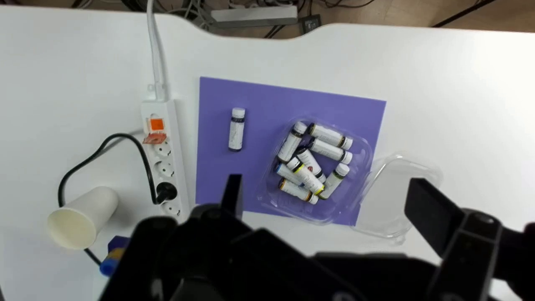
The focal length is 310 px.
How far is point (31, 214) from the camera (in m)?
0.66
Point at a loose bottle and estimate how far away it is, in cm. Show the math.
Position in the image: (236, 129)
Edges: (234, 151), (238, 108)
Size in pixels = sqrt((238 - 234)^2 + (151 - 108)^2) = 43 px
Actual size: about 7.8 cm
Distance = focal length * actual size / size in pixels = 310 * 7.8 / 43 = 56.2 cm
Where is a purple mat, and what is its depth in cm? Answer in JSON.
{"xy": [217, 167], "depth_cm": 59.2}
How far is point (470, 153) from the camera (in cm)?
55.8
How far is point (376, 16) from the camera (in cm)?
129.2
